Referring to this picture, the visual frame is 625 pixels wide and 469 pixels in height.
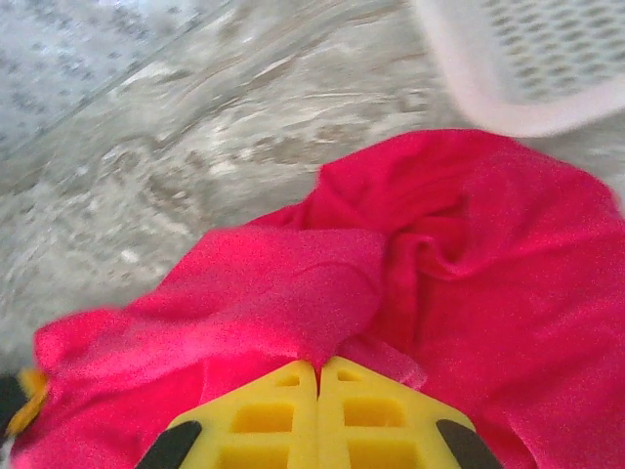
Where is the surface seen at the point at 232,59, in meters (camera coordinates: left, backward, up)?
(0.089, -0.418, 0.194)

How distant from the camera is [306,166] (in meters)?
0.340

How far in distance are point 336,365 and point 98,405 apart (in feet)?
1.285

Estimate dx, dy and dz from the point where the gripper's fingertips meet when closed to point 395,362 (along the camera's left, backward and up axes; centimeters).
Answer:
(-4.6, -12.3, -3.7)

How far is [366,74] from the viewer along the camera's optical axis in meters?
0.330

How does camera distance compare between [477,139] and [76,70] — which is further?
[76,70]

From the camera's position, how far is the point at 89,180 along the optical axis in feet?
1.668

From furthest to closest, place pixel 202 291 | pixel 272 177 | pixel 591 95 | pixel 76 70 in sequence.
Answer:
pixel 76 70
pixel 272 177
pixel 202 291
pixel 591 95

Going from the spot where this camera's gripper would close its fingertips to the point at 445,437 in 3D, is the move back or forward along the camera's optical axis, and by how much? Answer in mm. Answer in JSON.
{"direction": "back", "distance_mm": 35}

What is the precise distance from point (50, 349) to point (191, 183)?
0.791 ft

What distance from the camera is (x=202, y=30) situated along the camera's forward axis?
45.6 centimetres

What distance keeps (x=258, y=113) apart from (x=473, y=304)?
0.884ft

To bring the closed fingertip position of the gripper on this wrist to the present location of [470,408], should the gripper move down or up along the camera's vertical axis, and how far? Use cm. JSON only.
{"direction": "down", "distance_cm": 6.4}

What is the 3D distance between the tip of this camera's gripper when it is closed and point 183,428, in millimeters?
38

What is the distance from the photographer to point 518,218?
22.8cm

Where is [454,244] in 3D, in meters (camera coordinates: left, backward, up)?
(-0.091, -0.246, -0.006)

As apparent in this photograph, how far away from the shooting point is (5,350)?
0.523 metres

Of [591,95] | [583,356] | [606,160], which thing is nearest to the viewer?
[591,95]

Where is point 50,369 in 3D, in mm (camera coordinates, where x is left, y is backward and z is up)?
(290, -415, -148)

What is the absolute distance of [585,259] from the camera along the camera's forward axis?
212 millimetres

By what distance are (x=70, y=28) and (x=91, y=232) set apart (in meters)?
0.253

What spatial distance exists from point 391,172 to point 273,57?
202 mm

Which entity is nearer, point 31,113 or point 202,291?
point 202,291

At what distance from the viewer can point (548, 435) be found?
194 mm

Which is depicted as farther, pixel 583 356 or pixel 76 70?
pixel 76 70

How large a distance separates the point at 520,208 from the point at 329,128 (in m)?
0.173

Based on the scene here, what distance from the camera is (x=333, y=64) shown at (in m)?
0.349
